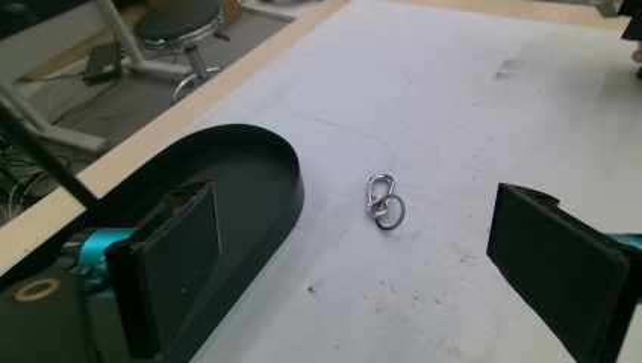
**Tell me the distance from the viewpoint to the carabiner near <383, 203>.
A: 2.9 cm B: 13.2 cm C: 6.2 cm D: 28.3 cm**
D: 28.3 cm

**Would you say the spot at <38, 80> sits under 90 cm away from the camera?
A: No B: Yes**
A: No

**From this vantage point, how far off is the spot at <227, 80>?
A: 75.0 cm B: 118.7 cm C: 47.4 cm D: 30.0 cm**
C: 47.4 cm

